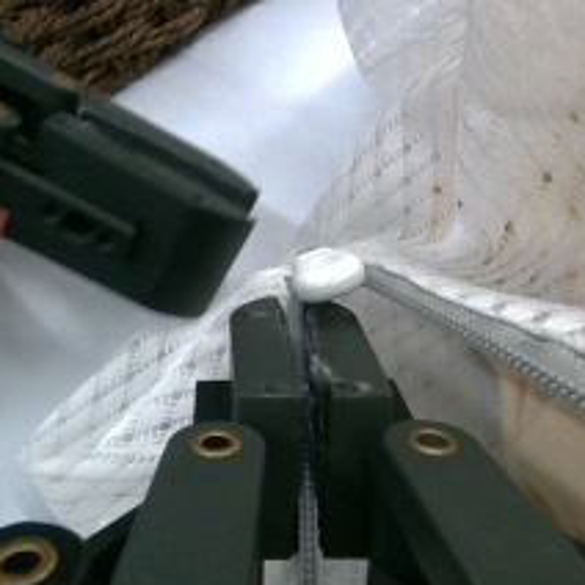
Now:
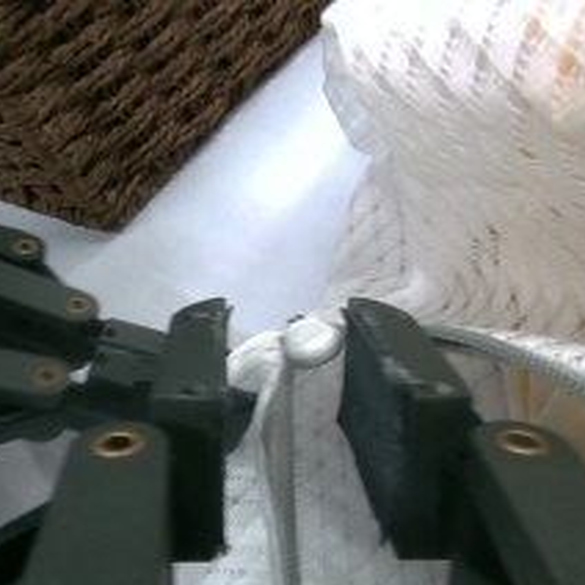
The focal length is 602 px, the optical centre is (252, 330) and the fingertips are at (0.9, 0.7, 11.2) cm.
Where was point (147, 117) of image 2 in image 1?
[115, 6]
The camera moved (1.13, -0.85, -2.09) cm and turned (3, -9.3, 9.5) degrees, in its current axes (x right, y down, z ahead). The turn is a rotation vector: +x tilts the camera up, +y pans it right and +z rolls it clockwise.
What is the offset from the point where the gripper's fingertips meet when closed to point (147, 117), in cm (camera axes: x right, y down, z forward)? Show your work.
Same point in image 1: (115, 6)
Lens distortion: small
Without the rotation = (115, 6) rotated by (-3, 9.3, -9.5) degrees = (171, 72)
Parallax in y = 72 - 117 = -45 px
Pixels from centre = 72 - 330 = -258 px
Depth = (focal length · move down - pixels from centre · move ahead) / parallax = (602 · (-0.85) - (-258) · (-2.09)) / (-45) = (-511.7 - 539.22) / (-45) = -1050.92 / (-45) = 23.4 cm
Right of the camera = (x - centre x) · depth / focal length = (147 - 252) · 23.4 / 602 = -4.1 cm
Down from the camera = (y - centre y) · depth / focal length = (117 - 330) · 23.4 / 602 = -8.3 cm
Offset = (right, down, depth) - fingertips = (-4.1, -8.3, 23.4) - (0.9, 0.7, 11.2) = (-5.0, -9.0, 12.2) cm
Would the fingertips close on that exact spot? no
